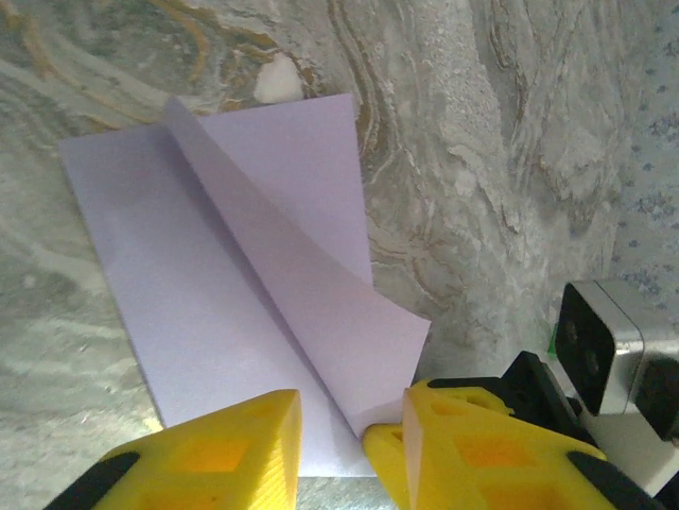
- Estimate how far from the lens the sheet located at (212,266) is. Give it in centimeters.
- 12.6 cm
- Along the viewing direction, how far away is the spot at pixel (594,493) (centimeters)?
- 5.4 cm
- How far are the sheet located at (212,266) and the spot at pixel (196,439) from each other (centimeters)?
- 6.4 cm
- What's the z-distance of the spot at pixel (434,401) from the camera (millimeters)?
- 82 mm
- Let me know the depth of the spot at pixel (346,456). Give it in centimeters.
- 18.6 cm
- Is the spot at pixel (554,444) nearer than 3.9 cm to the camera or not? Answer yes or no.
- no
